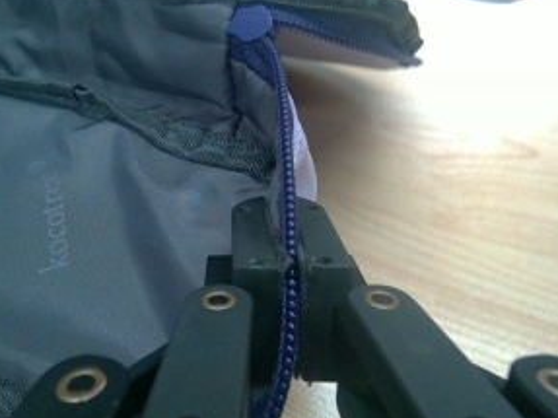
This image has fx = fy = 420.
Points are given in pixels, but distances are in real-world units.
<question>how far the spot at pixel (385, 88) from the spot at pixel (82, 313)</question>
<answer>The direct distance between the spot at pixel (385, 88) and the spot at pixel (82, 313) works out to 16.9cm.</answer>
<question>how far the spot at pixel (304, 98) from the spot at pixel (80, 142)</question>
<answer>The direct distance between the spot at pixel (304, 98) and the spot at pixel (80, 142) works out to 10.5cm.</answer>
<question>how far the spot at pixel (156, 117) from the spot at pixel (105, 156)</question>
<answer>The direct distance between the spot at pixel (156, 117) and the spot at pixel (105, 156) works out to 2.5cm.</answer>
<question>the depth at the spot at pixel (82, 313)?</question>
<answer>The camera's distance to the spot at pixel (82, 313) comes out to 9.1cm.</answer>
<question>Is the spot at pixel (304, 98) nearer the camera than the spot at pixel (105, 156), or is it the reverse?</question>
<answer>Between the spot at pixel (304, 98) and the spot at pixel (105, 156), the lens is nearest to the spot at pixel (105, 156).</answer>
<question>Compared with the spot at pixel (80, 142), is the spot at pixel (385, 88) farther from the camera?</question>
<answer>Yes</answer>
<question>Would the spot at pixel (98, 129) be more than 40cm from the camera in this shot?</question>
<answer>No</answer>
